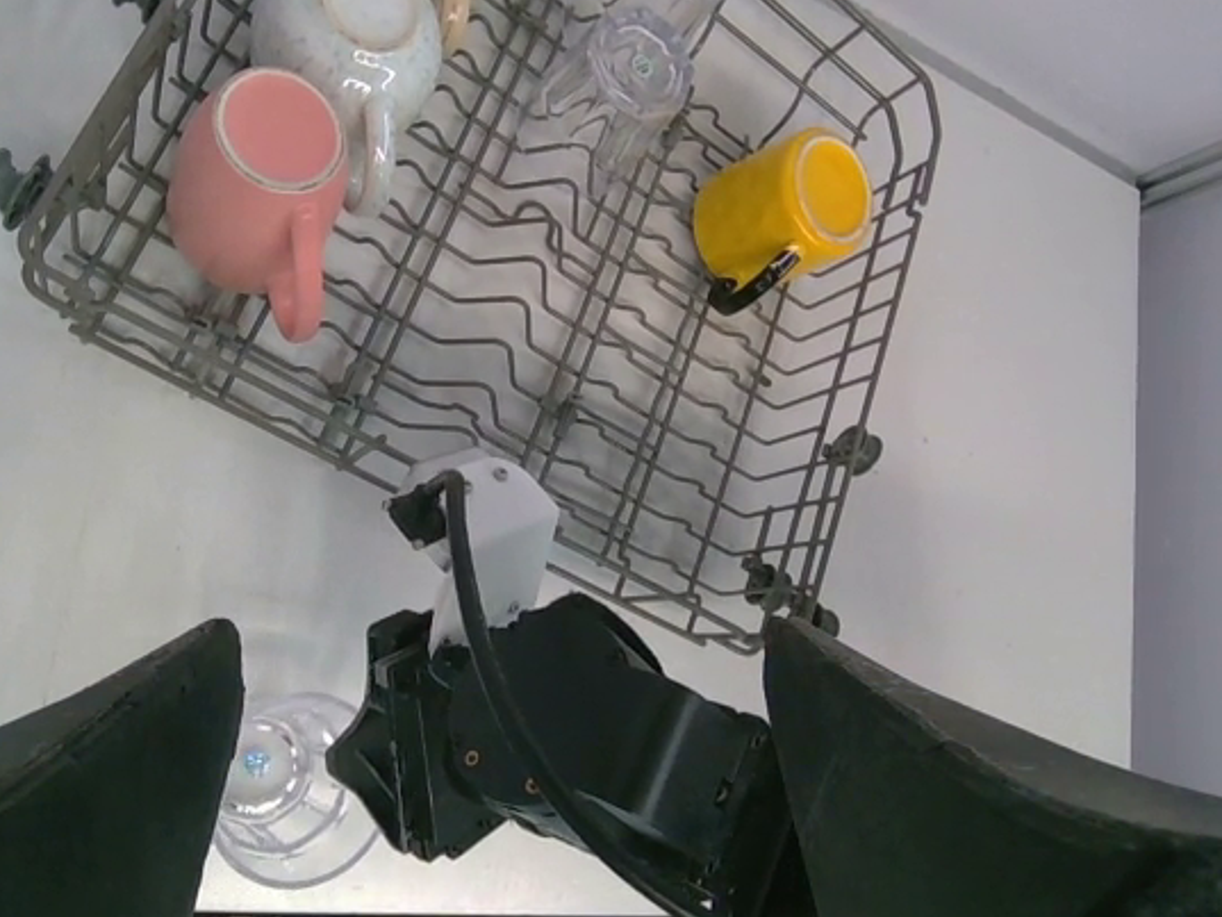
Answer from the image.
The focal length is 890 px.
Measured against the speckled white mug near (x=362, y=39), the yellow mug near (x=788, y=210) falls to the right in the image.
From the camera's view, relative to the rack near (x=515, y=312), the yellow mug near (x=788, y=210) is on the right.
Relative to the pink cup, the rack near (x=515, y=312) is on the right in the image.
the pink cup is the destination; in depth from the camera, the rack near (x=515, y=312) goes closer
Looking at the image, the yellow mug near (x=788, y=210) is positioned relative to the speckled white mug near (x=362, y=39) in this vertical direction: down.
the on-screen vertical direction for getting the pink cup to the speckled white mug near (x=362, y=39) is up
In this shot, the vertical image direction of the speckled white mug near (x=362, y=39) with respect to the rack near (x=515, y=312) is up.
